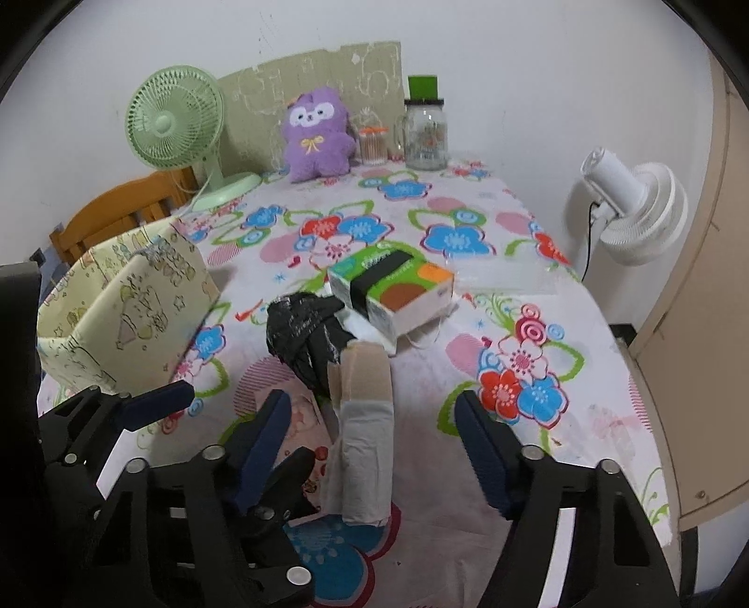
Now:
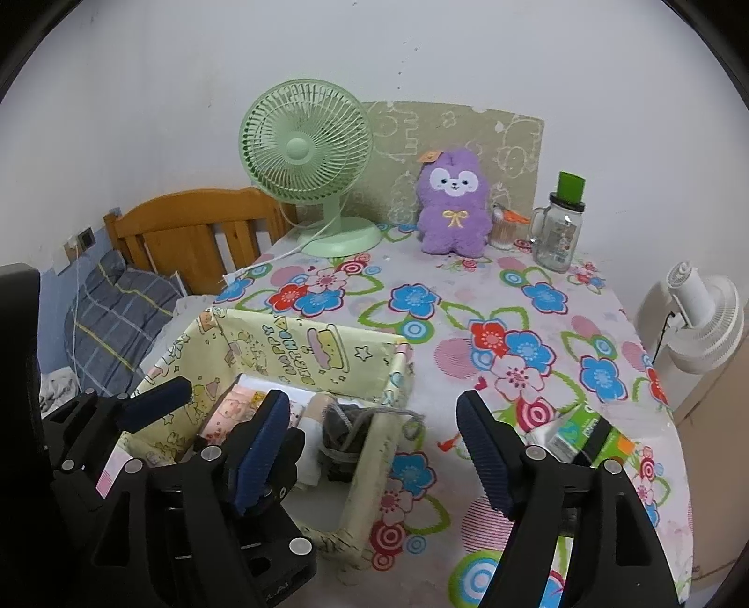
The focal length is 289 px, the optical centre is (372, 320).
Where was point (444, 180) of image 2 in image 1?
[300, 116]
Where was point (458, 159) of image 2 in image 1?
[317, 96]
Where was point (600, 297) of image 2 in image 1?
[479, 183]
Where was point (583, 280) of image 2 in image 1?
[460, 174]
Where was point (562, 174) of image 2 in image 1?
[411, 78]
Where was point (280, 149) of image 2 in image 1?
[152, 129]
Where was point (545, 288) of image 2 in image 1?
[407, 183]
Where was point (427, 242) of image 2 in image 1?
[291, 173]
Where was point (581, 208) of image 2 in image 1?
[439, 102]
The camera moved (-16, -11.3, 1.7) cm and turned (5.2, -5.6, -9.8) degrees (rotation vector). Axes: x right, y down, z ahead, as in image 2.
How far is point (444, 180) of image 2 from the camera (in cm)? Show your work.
Match in image 1: (300, 116)
Lens distortion: too large to triangulate
Depth by eye ≈ 47.4 cm
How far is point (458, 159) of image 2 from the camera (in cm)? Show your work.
Match in image 1: (317, 96)
Lens distortion: too large to triangulate
Depth by eye ≈ 48.4 cm
